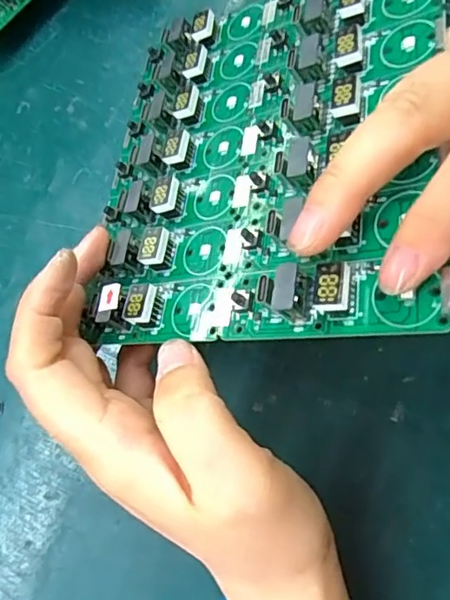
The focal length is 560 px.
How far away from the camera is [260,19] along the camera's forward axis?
0.724 ft

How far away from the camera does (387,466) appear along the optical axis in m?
0.27

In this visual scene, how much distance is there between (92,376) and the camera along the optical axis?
185mm

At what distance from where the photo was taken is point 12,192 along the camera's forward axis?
0.29 metres

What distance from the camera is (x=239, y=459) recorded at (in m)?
0.16

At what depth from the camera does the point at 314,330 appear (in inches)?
6.20

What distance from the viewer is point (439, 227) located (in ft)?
0.45

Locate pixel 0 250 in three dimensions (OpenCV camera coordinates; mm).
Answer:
(-118, -28, 290)

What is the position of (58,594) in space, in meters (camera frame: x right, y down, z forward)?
(-0.075, 0.130, 0.262)

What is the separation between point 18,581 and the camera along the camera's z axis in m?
0.26

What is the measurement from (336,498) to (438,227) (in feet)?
0.56

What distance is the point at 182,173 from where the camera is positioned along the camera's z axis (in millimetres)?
212

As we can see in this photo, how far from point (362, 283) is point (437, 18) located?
9.2 centimetres

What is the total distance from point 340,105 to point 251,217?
45 millimetres

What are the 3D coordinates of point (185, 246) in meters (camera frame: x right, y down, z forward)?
(-0.014, -0.020, 0.197)
